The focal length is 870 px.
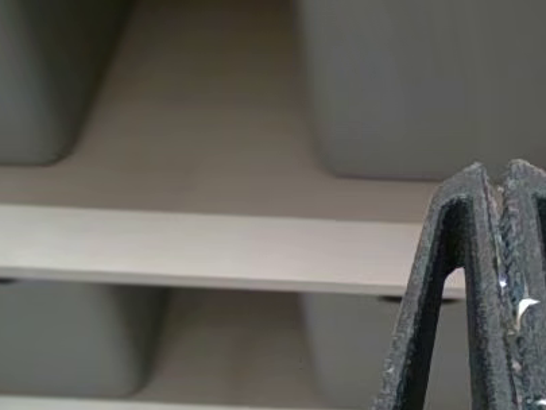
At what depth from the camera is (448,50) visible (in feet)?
2.139

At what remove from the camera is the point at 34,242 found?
0.768 meters

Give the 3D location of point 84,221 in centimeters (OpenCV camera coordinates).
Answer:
(-15.4, 1.4, 77.8)

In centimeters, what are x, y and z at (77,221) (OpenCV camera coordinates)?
(-15.9, 1.4, 77.8)

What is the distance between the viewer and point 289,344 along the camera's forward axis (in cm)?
114.5

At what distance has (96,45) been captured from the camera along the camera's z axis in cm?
85.9

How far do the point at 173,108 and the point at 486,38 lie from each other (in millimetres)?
337

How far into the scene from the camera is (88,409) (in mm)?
1112

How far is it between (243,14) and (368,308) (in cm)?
33.7

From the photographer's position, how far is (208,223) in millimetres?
768

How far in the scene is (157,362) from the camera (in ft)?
3.759

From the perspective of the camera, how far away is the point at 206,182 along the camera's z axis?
0.799m

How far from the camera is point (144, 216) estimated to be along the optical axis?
778 mm

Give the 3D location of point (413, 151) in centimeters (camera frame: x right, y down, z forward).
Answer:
(12.0, -4.6, 74.6)
